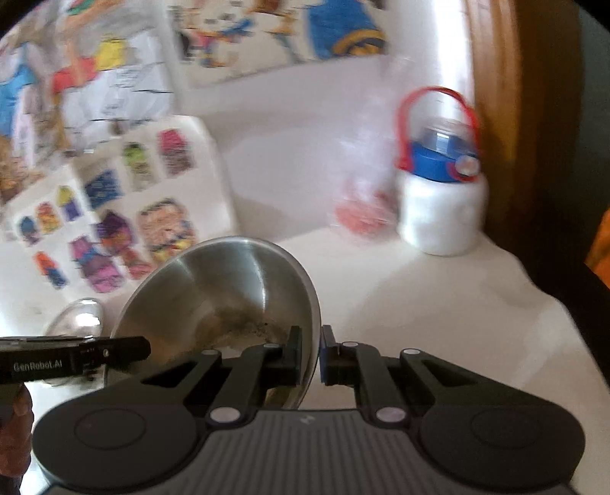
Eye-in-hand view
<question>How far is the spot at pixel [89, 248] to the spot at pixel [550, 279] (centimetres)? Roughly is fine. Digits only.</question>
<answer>85</answer>
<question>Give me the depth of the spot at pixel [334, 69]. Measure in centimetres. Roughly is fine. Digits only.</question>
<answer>29</answer>
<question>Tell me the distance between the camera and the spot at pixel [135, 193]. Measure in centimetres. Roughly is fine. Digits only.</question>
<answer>31</answer>
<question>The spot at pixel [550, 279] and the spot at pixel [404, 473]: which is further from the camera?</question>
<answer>spot at pixel [550, 279]</answer>
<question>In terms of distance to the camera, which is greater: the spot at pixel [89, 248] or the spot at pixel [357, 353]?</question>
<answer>spot at pixel [89, 248]</answer>
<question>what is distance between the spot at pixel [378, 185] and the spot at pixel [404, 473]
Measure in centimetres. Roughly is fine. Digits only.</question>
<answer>30</answer>
